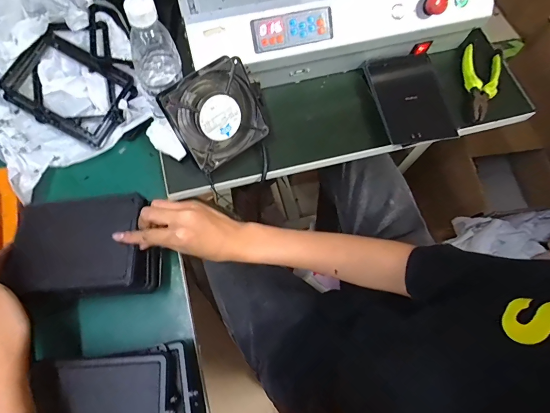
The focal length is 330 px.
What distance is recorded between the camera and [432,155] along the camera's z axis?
772mm

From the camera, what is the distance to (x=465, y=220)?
2.385 feet

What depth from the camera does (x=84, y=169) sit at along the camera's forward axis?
1.612 feet

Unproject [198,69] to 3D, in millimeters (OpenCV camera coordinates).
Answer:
(-108, -192, 461)

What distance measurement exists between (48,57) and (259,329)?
546mm

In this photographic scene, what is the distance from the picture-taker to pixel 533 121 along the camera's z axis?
0.819m

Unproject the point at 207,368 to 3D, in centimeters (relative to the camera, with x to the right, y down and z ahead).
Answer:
(-17.7, 42.0, 85.0)

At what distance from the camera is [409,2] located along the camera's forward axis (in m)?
0.495

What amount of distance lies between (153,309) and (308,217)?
29.14 inches

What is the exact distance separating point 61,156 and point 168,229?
25.9 centimetres

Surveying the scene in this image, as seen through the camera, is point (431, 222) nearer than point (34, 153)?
No

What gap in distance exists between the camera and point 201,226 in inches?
14.79

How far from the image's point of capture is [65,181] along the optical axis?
0.478 metres

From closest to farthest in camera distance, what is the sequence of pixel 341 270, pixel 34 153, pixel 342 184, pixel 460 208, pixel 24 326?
pixel 24 326 < pixel 341 270 < pixel 34 153 < pixel 342 184 < pixel 460 208

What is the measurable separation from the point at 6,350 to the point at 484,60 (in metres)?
0.792

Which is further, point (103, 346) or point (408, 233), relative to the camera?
point (408, 233)

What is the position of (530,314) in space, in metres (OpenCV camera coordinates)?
(0.177, 0.075, 0.245)

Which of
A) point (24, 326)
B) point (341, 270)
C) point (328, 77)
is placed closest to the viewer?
point (24, 326)

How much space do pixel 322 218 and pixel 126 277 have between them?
679mm

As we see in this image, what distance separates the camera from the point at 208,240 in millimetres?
378

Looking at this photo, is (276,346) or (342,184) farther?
(342,184)

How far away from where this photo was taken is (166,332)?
0.430 metres

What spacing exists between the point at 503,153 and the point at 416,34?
56.0cm
